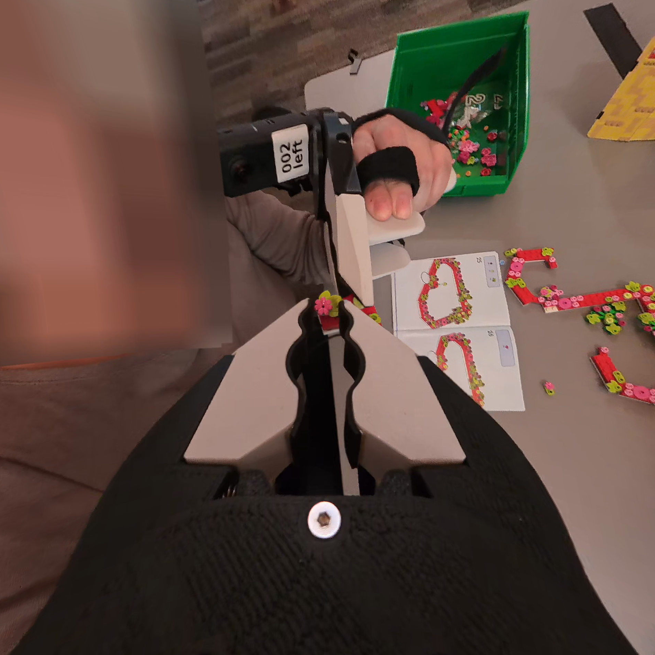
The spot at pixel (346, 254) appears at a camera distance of 0.153m.
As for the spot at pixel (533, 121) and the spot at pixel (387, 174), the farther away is the spot at pixel (533, 121).
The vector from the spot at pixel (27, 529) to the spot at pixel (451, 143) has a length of 0.726m.
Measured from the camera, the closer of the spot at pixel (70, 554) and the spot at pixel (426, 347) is the spot at pixel (70, 554).
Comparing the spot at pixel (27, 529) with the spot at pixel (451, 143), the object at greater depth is the spot at pixel (451, 143).
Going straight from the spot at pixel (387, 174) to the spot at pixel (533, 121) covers 0.557m.
